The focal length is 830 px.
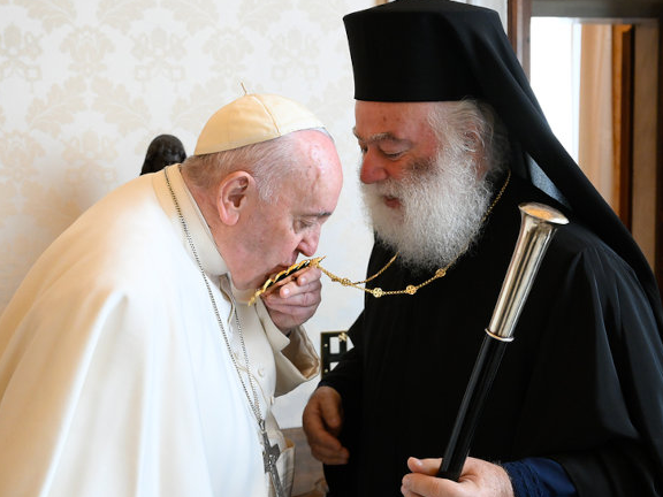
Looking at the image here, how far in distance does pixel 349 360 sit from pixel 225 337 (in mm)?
572

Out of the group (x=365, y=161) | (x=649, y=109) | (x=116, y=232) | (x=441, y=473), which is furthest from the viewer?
(x=649, y=109)

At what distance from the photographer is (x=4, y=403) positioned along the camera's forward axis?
1.51 meters

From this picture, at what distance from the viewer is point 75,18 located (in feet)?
9.38

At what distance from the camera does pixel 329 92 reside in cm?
316

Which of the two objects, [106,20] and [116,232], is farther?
[106,20]

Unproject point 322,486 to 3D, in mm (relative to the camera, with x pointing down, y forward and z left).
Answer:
(757, 2620, 28)

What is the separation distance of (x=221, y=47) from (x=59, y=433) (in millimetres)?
1923

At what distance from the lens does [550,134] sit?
173 centimetres

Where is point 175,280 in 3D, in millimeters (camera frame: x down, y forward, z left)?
(63, 1649, 312)

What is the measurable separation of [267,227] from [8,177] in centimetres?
149

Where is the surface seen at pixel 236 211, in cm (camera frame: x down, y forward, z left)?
(-8, 176, 20)

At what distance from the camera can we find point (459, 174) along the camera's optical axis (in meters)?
1.90

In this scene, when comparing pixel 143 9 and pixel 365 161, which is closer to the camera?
pixel 365 161

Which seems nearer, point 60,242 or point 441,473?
point 441,473

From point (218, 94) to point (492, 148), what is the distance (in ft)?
4.54

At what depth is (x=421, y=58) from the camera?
1883 mm

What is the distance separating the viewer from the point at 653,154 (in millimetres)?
4509

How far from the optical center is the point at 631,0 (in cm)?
416

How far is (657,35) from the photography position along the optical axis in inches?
171

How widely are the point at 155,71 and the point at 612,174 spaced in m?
2.77

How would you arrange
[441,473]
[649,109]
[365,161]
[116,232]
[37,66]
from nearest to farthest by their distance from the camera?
[441,473] → [116,232] → [365,161] → [37,66] → [649,109]

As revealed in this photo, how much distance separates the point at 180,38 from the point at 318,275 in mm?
1358
